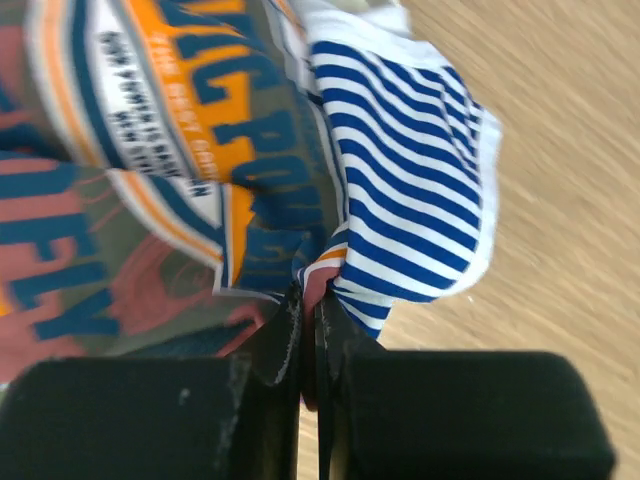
Q1. The point at x=92, y=447 — depth? (in m) Just the number.
A1. 0.029

Q2. How far from the point at x=331, y=324 is the point at x=378, y=283? (in m) Just the number.
A2. 0.044

Q3. How far is the point at x=8, y=193 from me, looking through this camera? (in m) Just the number.
A3. 0.133

Q4. How far does the camera sit from the point at x=378, y=283? (in m) Just the number.
A4. 0.140

